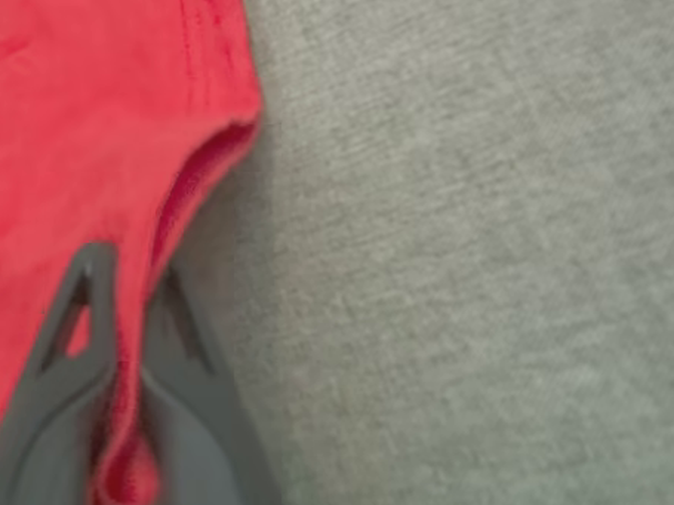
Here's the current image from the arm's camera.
between the spot at pixel (67,59) and the spot at pixel (332,375) which is further from camera
The spot at pixel (67,59)

As seen in the photo, which lies farther from the camera: the spot at pixel (369,479) or the spot at pixel (139,111)?
The spot at pixel (139,111)

Is the spot at pixel (446,184) nearer to the camera than the spot at pixel (634,453), or the other way round?
The spot at pixel (634,453)

What's the as-the-crow-flies distance from the spot at pixel (67,59) to the spot at pixel (631,378)? Round it.
14cm

Please compute the straight-line distance between the spot at pixel (332,375) and the spot at pixel (446,184). Round it.
4cm

What is the depth value of the spot at pixel (631,378)? Round it.
12cm

